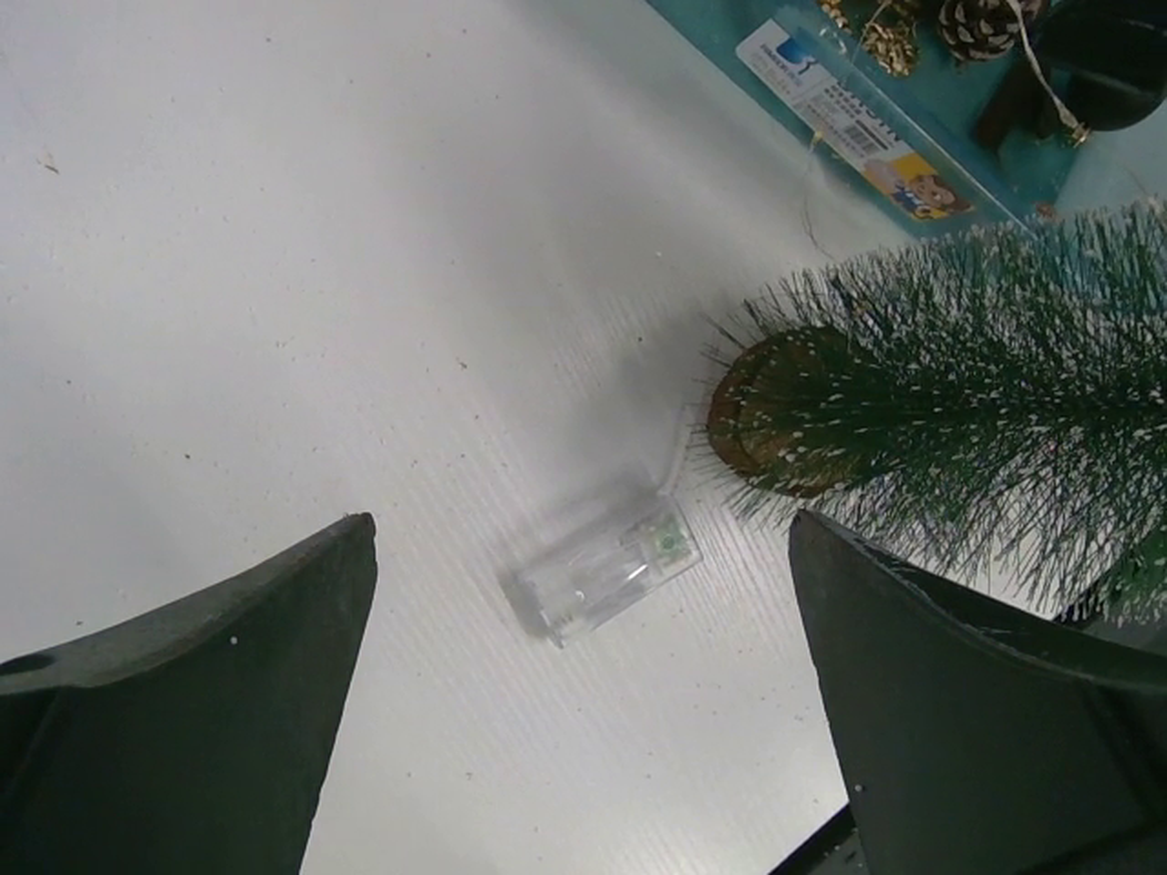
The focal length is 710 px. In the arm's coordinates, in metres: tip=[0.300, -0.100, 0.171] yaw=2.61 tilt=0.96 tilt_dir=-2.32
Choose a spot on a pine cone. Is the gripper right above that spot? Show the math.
Pine cone: at (978, 41)
Spot straight below the gripper: (473, 501)
Gap right in the image: about 0.254 m
Gap up in the image: about 0.234 m
Image right, in the arm's axes = (cos(yaw), sin(yaw)) = (cos(2.61), sin(2.61)) = (-0.862, 0.507)
Image up, in the arm's axes = (-sin(yaw), cos(yaw)) = (-0.507, -0.862)
Move = gap right * image right + gap up * image up = 0.254 * (-0.862, 0.507) + 0.234 * (-0.507, -0.862) = (-0.338, -0.073) m
Goal = tip + move = (0.300, -0.100) + (-0.338, -0.073) = (-0.038, -0.173) m
Distance to move = sqrt((-0.338)^2 + (-0.073)^2) = 0.346 m
Lined up (within 0.02 m)? 0.346 >= 0.02, so no
